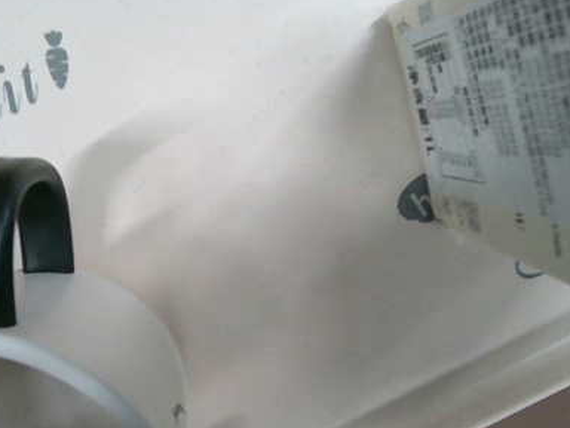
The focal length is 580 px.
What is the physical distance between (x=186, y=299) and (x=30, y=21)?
10.1cm

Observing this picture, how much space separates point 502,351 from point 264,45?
0.442ft

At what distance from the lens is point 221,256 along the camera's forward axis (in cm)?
19.3

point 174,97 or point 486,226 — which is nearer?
point 486,226

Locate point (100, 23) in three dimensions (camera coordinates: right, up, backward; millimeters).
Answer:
(-58, 59, -180)

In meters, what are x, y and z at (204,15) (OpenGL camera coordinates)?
(-0.026, 0.061, -0.184)

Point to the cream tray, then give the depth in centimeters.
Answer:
[232, 72], 18.7 centimeters

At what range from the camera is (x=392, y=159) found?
0.198 metres

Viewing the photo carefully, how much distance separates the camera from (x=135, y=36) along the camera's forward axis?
18.2cm

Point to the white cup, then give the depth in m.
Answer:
(98, 339), 0.127 m

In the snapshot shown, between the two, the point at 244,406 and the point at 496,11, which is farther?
the point at 244,406

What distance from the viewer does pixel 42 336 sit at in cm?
11.1

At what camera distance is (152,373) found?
14.2 cm

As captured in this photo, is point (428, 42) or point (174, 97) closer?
point (428, 42)

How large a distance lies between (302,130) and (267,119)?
0.012 meters

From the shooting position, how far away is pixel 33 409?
0.608 feet

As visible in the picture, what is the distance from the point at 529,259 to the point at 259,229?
0.276 feet

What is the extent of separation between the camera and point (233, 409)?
0.200 metres

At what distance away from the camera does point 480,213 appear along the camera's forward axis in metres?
0.164
